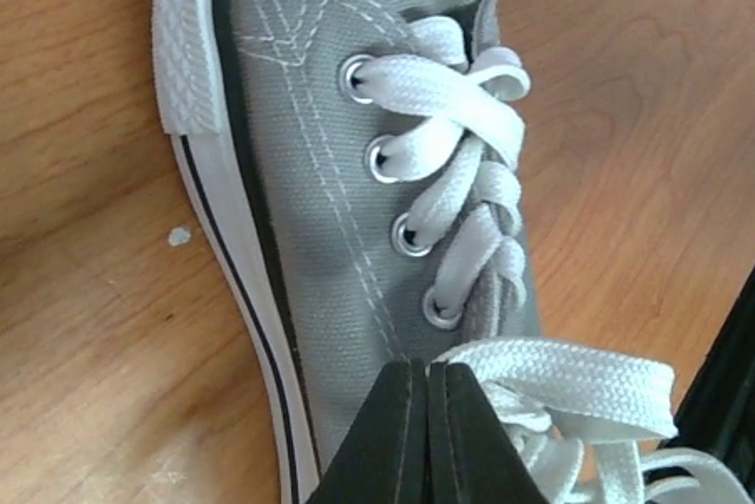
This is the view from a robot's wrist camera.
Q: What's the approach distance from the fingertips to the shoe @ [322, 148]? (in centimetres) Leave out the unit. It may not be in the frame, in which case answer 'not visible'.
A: 3.8
